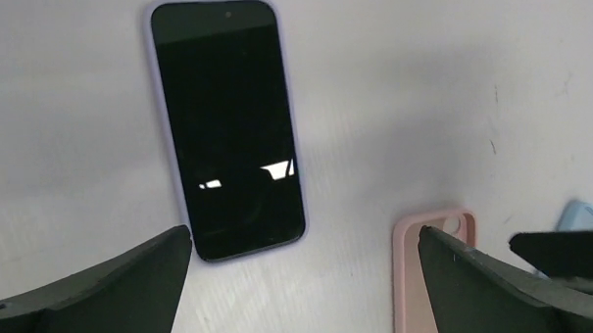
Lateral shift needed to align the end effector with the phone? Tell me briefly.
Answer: Approximately 1.8 in left.
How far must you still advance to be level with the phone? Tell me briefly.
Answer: About 3.4 in, forward only.
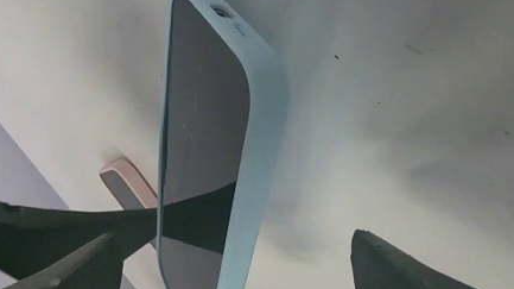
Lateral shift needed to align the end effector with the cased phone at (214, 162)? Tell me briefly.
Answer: Approximately 0.3 in left.
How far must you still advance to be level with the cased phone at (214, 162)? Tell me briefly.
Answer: About 1.0 in, forward only.
